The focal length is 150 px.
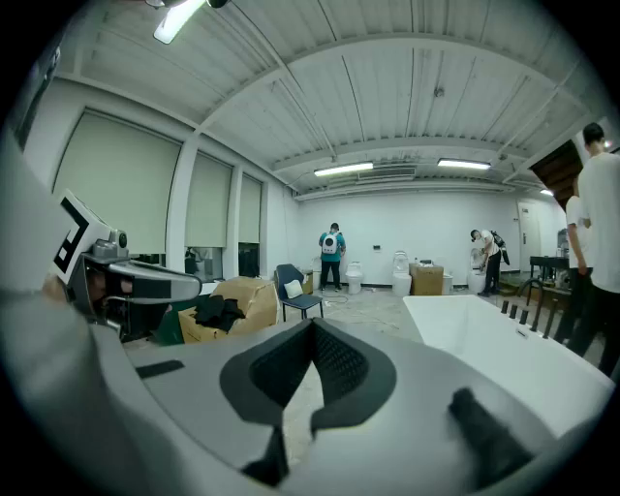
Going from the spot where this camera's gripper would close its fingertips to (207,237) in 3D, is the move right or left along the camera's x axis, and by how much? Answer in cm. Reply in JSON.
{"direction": "left", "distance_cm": 173.7}

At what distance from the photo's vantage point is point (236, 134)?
6.526ft

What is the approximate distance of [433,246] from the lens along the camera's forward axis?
311.2 centimetres

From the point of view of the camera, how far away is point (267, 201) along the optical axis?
3.236 m

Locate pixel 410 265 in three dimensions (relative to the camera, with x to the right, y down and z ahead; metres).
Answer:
(2.344, 0.465, 3.114)

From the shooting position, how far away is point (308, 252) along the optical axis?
4531mm

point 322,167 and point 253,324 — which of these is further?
point 322,167

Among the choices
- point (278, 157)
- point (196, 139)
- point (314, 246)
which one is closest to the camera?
point (196, 139)

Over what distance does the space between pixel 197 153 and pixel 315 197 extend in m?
3.031

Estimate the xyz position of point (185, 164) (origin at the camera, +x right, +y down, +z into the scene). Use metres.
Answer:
(-1.824, -1.185, 1.536)

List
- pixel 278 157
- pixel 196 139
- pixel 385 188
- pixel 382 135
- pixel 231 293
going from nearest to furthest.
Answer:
pixel 231 293 < pixel 196 139 < pixel 382 135 < pixel 278 157 < pixel 385 188

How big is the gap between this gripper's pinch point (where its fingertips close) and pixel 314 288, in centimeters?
354.6

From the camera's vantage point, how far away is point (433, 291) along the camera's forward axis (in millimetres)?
2450

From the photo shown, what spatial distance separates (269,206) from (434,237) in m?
4.194

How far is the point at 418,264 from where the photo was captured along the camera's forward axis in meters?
2.914

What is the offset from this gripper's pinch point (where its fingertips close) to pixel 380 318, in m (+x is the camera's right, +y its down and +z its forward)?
(1.024, 1.026, 1.849)

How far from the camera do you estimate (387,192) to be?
3.593 meters

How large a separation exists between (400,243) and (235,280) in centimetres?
374.6

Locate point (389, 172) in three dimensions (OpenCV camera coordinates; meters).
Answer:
(1.753, -1.672, 2.884)

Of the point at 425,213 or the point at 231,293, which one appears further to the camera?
the point at 425,213

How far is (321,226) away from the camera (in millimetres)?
4387

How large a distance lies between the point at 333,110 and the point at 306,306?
2.638 meters

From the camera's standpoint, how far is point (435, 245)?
3092 mm

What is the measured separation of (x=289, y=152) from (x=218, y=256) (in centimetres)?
248.4

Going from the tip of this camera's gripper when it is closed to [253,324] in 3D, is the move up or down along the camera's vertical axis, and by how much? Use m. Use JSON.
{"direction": "down", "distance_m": 0.626}

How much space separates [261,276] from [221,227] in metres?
1.402

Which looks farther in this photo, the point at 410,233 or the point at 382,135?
the point at 410,233
